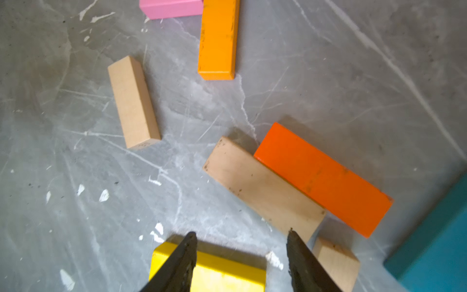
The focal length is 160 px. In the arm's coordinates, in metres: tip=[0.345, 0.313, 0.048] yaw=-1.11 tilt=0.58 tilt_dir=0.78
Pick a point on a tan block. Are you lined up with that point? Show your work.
Tan block: at (262, 187)
Where the gripper would land: (249, 218)
Offset right in the image ≈ 0.012 m
Offset up in the image ≈ 0.026 m
Image right, in the arm's axes = (cos(yaw), sin(yaw)) = (cos(-1.11), sin(-1.11)) = (0.445, -0.896)
Image up, in the arm's axes = (-sin(yaw), cos(yaw)) = (0.896, 0.445)
Move = offset right × image right + offset up × image up = 0.012 × (0.445, -0.896) + 0.026 × (0.896, 0.445) = (0.029, 0.001) m
Goal = tip + move = (0.345, 0.313) + (0.029, 0.001) = (0.374, 0.314) m
Length of the move = √(0.029² + 0.001²) = 0.029 m
Lined up (within 0.02 m)? 0.029 ≥ 0.02, so no
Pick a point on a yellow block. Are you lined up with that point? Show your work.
Yellow block: at (210, 270)
Where the gripper would land: (249, 218)
Offset right in the image ≈ -0.027 m
Offset up in the image ≈ -0.031 m
Image right, in the arm's axes = (cos(yaw), sin(yaw)) = (cos(-1.11), sin(-1.11)) = (0.445, -0.896)
Image up, in the arm's axes = (-sin(yaw), cos(yaw)) = (0.896, 0.445)
Move = offset right × image right + offset up × image up = -0.027 × (0.445, -0.896) + (-0.031) × (0.896, 0.445) = (-0.040, 0.010) m
Goal = tip + move = (0.345, 0.313) + (-0.040, 0.010) = (0.305, 0.323) m
Length of the move = √((-0.040)² + 0.010²) = 0.041 m
Lined up (within 0.02 m)? 0.041 ≥ 0.02, so no
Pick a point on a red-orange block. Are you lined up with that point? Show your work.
Red-orange block: at (323, 177)
Where the gripper would land: (249, 218)
Offset right in the image ≈ 0.053 m
Offset up in the image ≈ 0.033 m
Image right, in the arm's axes = (cos(yaw), sin(yaw)) = (cos(-1.11), sin(-1.11)) = (0.445, -0.896)
Image up, in the arm's axes = (-sin(yaw), cos(yaw)) = (0.896, 0.445)
Move = offset right × image right + offset up × image up = 0.053 × (0.445, -0.896) + 0.033 × (0.896, 0.445) = (0.053, -0.033) m
Goal = tip + move = (0.345, 0.313) + (0.053, -0.033) = (0.398, 0.280) m
Length of the move = √(0.053² + (-0.033)²) = 0.062 m
Lined up (within 0.02 m)? 0.062 ≥ 0.02, so no
